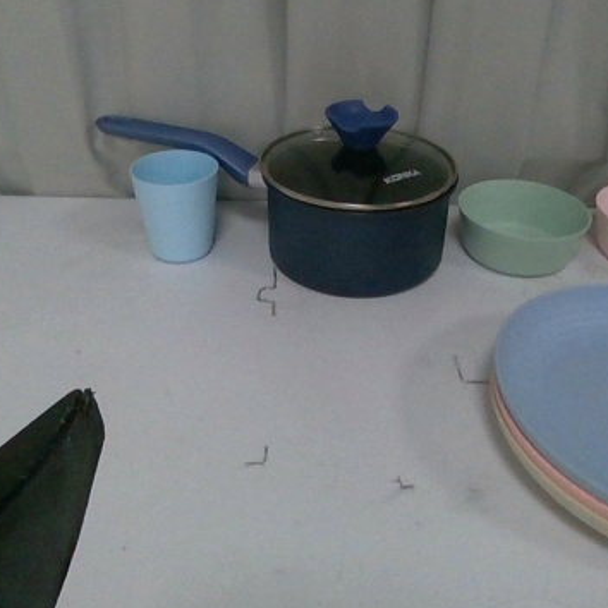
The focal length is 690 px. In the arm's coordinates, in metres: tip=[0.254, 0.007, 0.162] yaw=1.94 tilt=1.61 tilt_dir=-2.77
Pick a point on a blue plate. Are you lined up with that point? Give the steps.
Blue plate: pixel (591, 361)
Going straight down, the gripper lands: below the picture
Gap right in the picture ≈ 0.208 m
Gap up in the picture ≈ 0.318 m
Picture right, in the arm's axes = (cos(yaw), sin(yaw)) = (cos(1.94), sin(1.94)) = (-0.361, 0.933)
Picture up, in the arm's axes = (-sin(yaw), cos(yaw)) = (-0.933, -0.361)
Move = gap right × picture right + gap up × picture up = 0.208 × (-0.361, 0.933) + 0.318 × (-0.933, -0.361) = (-0.372, 0.079) m
Target = tip + move = (0.254, 0.007) + (-0.372, 0.079) = (-0.118, 0.086) m
Distance to move = √((-0.372)² + 0.079²) = 0.380 m
Lined up (within 0.02 m)? 0.380 ≥ 0.02, so no
